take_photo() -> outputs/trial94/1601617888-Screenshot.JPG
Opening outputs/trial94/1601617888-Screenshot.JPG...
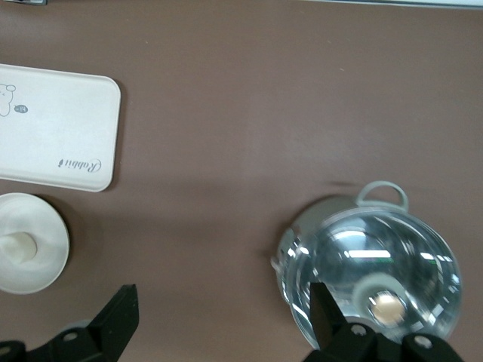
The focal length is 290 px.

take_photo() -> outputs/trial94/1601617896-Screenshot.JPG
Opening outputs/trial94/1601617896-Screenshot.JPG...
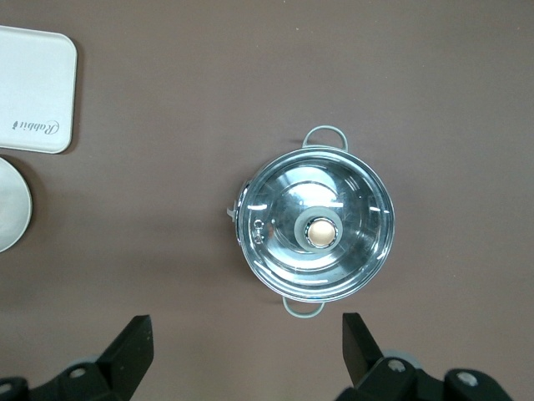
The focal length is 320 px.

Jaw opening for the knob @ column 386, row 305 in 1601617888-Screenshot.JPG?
I'd put it at 3.9 cm.
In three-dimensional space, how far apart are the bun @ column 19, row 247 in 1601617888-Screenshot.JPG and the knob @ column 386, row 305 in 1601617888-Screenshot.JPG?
~63.8 cm
